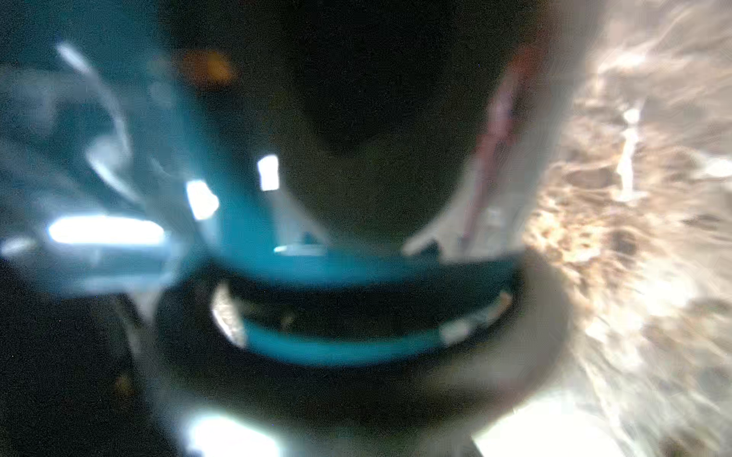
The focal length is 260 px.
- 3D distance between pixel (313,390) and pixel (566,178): 4 inches
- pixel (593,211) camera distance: 3 inches
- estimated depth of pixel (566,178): 3 inches
